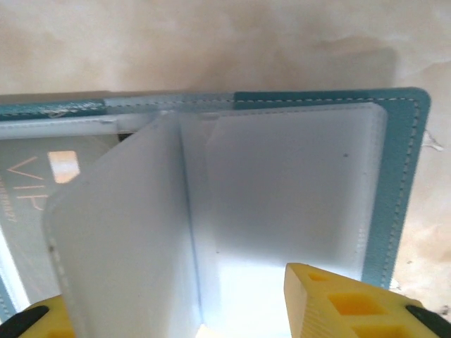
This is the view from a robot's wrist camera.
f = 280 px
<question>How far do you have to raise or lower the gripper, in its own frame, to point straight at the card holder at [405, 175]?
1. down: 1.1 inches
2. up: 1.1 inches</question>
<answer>2.</answer>
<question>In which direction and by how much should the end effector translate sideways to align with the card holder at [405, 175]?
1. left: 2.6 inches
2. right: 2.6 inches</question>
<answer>2.</answer>
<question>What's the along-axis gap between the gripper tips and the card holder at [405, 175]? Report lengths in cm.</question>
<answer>2.2 centimetres</answer>
